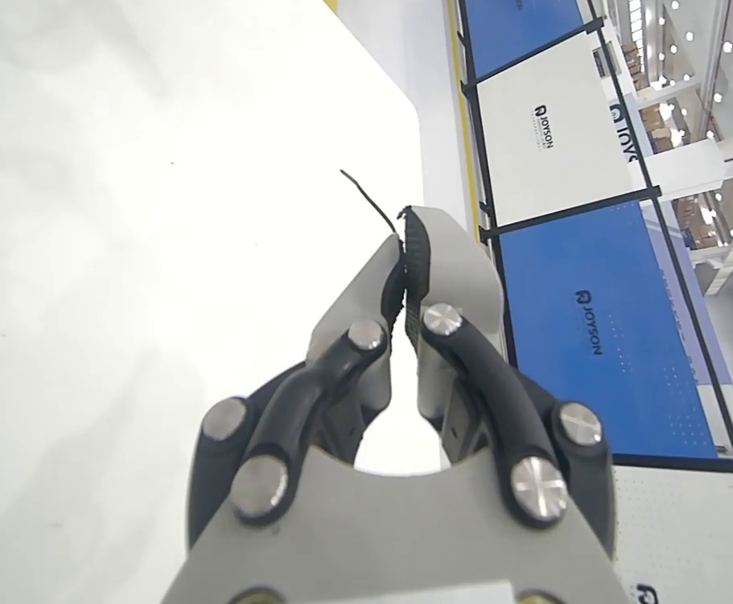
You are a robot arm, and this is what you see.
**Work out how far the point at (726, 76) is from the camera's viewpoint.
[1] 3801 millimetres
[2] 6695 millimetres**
1

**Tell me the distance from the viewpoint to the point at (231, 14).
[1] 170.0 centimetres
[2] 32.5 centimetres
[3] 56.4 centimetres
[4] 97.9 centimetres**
2

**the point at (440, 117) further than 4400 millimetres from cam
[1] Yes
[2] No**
2

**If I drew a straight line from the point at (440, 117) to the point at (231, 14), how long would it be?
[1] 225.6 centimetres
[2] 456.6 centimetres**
1

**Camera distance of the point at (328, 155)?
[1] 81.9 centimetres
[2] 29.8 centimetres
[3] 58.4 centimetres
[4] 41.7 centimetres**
4

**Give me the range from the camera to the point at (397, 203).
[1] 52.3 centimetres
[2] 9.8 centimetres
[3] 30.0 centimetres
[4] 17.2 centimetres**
1

